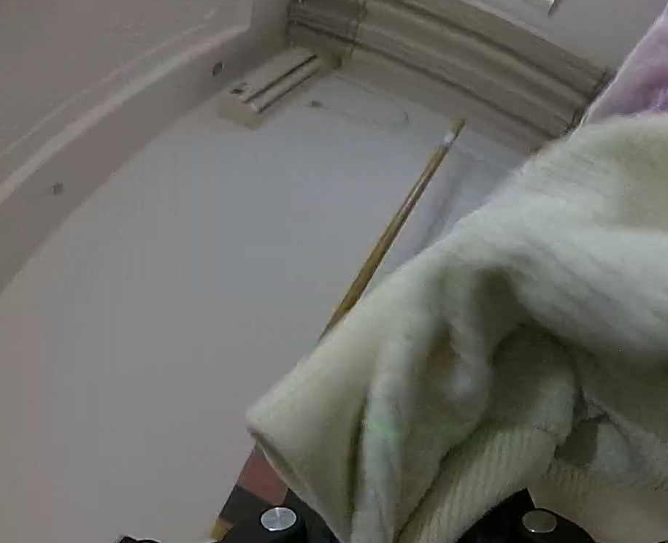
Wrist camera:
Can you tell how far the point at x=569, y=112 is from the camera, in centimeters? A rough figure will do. 255 centimeters
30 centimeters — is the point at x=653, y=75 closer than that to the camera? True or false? false
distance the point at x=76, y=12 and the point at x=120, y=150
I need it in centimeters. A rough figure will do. 89 centimeters
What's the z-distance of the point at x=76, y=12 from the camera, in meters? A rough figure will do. 1.48 meters
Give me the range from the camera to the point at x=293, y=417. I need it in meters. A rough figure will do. 0.07 meters
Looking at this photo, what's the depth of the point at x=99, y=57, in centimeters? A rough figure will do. 180 centimeters
